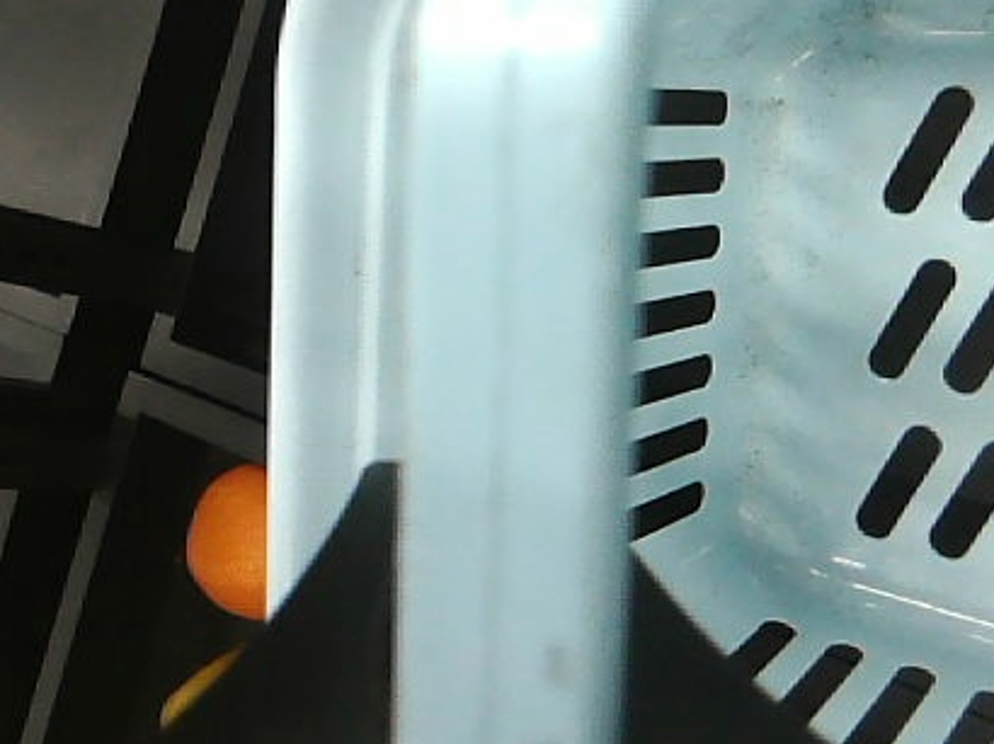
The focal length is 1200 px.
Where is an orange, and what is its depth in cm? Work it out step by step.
Location: (224, 546)
Opposite edges: (226, 473), (226, 609)
Size in the image = 609 - 473 = 136 px
Physical size: about 7.9 cm
Depth = focal length * physical size / size in the image = 1200 * 7.9 / 136 = 69.7 cm
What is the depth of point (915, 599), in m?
0.29
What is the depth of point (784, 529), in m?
0.31
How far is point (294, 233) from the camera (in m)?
0.21
